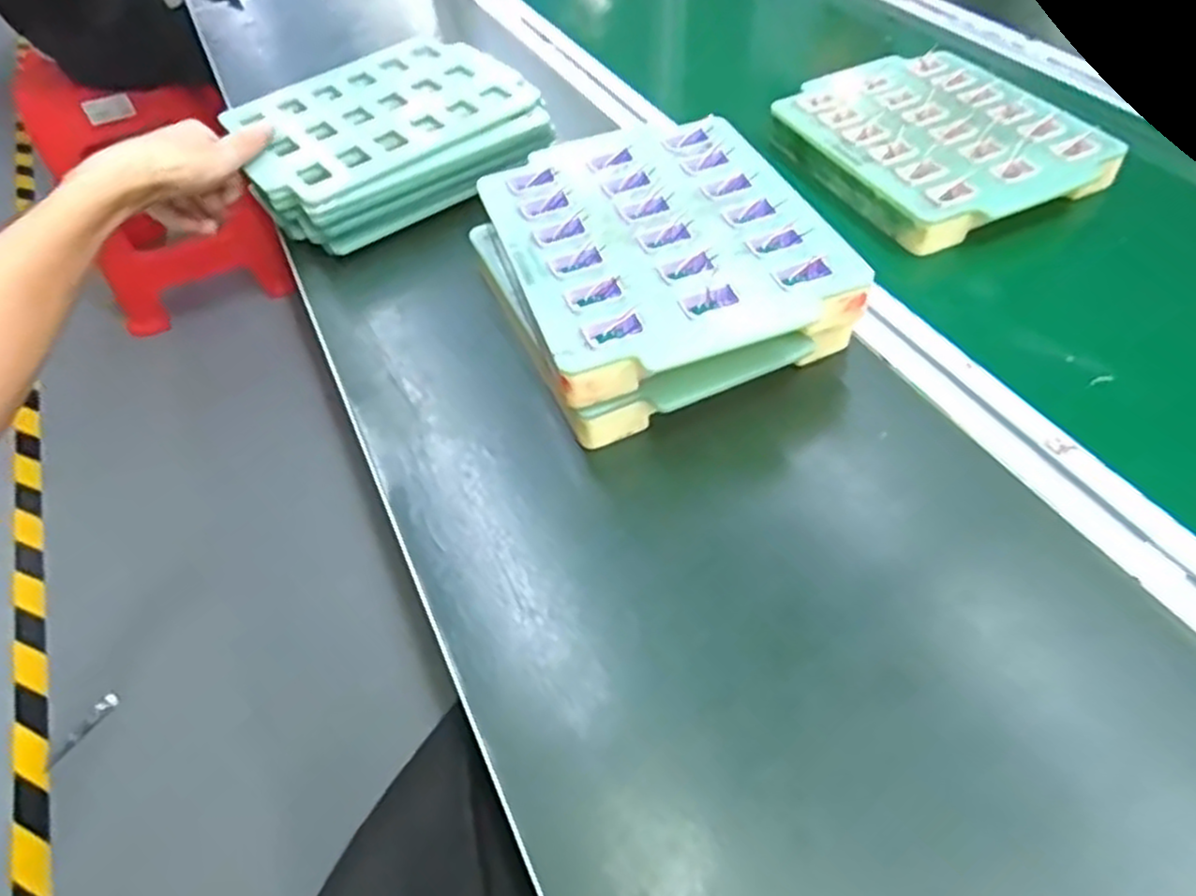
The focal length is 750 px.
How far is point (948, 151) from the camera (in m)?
0.57
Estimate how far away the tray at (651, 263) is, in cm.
45.5
